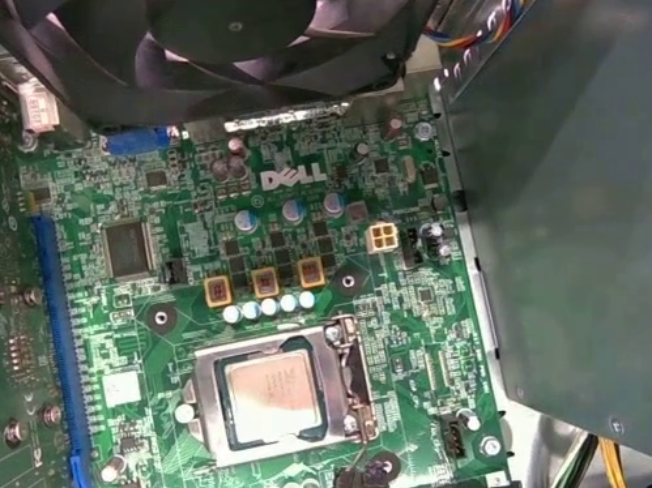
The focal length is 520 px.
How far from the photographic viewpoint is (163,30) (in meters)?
0.11

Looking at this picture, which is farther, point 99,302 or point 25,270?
point 99,302

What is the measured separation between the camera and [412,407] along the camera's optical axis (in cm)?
20.5

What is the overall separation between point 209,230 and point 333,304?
0.190ft

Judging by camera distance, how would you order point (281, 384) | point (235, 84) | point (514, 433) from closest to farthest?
point (235, 84)
point (281, 384)
point (514, 433)

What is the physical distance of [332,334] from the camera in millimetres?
204

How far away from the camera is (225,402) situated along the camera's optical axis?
0.641 ft

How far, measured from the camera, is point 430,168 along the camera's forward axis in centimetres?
21.6

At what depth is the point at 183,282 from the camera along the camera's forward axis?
0.20 m

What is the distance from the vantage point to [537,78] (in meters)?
0.15

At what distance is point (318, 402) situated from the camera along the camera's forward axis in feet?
0.65

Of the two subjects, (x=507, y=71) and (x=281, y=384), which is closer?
(x=507, y=71)

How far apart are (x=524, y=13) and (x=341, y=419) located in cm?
15.3

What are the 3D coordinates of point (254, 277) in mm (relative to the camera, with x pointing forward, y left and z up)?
(198, 28, -13)

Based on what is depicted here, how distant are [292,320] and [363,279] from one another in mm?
33

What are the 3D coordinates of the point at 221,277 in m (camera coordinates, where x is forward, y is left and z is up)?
(0.197, 0.040, -0.013)

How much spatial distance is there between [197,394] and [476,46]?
6.52 inches

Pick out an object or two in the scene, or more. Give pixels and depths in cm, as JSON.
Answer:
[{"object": "black fan", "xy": [221, 5], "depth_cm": 10.9}, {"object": "green motherboard", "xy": [416, 319], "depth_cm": 20.9}, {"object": "cpu", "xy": [273, 397], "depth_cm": 19.4}, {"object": "grey power supply box", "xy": [612, 187], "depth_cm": 13.1}]
